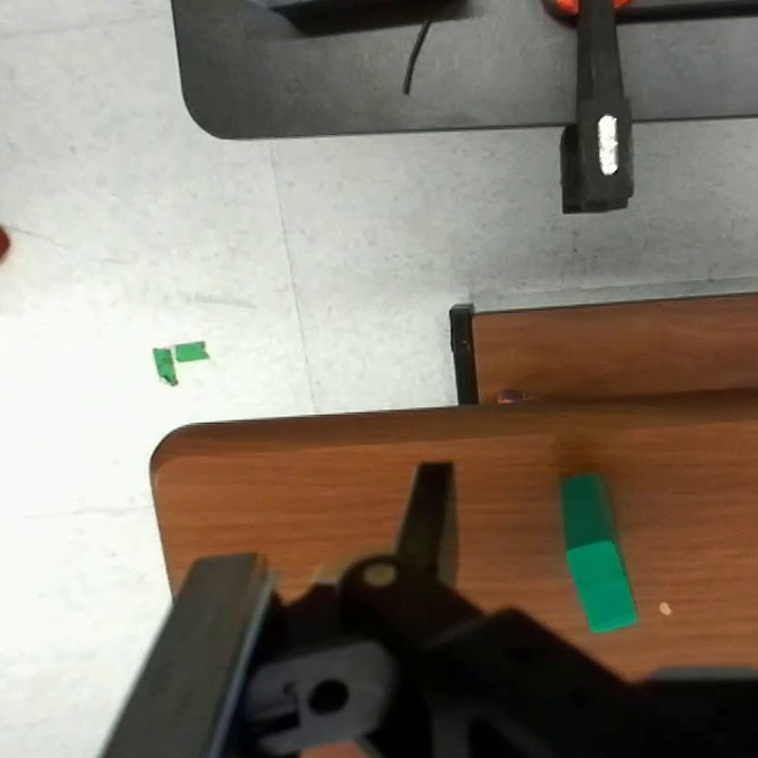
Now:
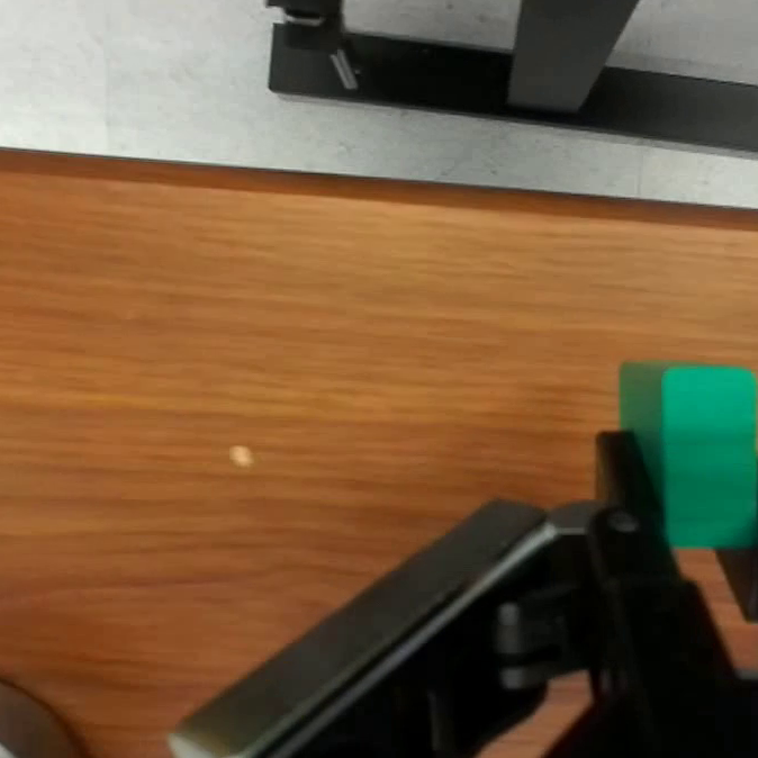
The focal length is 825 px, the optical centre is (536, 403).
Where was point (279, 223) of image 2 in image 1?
[675, 451]
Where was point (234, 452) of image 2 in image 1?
[661, 607]
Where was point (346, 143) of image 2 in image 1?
[491, 151]
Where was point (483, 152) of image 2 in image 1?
hidden
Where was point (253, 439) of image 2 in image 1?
[667, 600]
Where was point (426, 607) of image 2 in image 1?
on the gripper
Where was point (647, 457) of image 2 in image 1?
on the gripper
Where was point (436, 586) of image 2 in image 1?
on the gripper
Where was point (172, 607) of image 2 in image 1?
hidden
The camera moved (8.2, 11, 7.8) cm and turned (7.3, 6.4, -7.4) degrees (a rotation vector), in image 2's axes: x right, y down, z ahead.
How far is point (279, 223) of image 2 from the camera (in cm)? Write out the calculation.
Match in image 1: (675, 451)
Lens distortion: small
With the camera's turn undone = (675, 451) rotated by (-7.3, -6.4, 7.4) degrees = (569, 568)
Disparity in y = 568 - 223 = 345 px
Pixels from centre = 568 - 403 = 165 px
Depth = (focal length × move down - pixels from centre × move ahead) / disparity = (825 × 11 - 165 × 7.8) / 345 = (9075 - 1287) / 345 = 7788 / 345 = 22.6 cm
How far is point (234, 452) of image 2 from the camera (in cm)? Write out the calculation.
Match in image 1: (661, 607)
Lens distortion: small
With the camera's turn undone = (661, 607) rotated by (-7.3, -6.4, 7.4) degrees = (536, 729)
Disparity in x = 536 - 234 = 302 px
Pixels from centre = 536 - 536 = 0 px
Depth = (focal length × move right - pixels from centre × move ahead) / disparity = (825 × 8.2 - 0 × 7.8) / 302 = (6765 - 0) / 302 = 6765 / 302 = 22.4 cm
